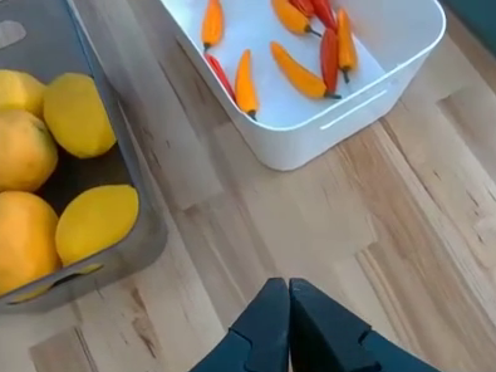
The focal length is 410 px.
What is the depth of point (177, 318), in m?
0.288
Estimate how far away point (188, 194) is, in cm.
31.2
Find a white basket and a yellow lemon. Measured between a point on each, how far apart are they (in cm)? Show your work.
White basket: pixel (393, 19), depth: about 28.5 cm
Yellow lemon: pixel (75, 117), depth: about 28.3 cm
Offset in the image plane: about 23.3 cm
Depth offset = 28.5 - 28.3 = 0.2 cm
Distance = sqrt(offset in the image plane^2 + depth offset^2) = sqrt(23.3^2 + 0.2^2) = 23.3 cm
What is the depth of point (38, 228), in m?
0.266
